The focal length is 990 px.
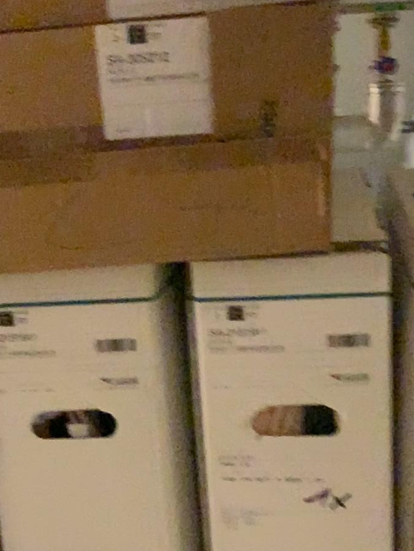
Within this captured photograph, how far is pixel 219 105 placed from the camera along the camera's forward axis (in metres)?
0.88

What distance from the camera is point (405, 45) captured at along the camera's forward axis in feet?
10.8

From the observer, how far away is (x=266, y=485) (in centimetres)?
103

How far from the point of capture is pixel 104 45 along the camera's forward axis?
883 mm

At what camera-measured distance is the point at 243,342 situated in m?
1.00

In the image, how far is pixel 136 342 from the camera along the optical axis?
101 cm

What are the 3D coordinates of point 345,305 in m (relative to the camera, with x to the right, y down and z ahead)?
(0.14, 0.03, 0.98)

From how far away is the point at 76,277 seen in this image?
97cm

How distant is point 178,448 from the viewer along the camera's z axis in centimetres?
104

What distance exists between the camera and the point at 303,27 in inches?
34.1

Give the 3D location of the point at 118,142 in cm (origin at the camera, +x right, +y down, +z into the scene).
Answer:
(-8, -12, 90)

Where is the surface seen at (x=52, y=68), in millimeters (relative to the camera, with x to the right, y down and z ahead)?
(-136, -182, 889)
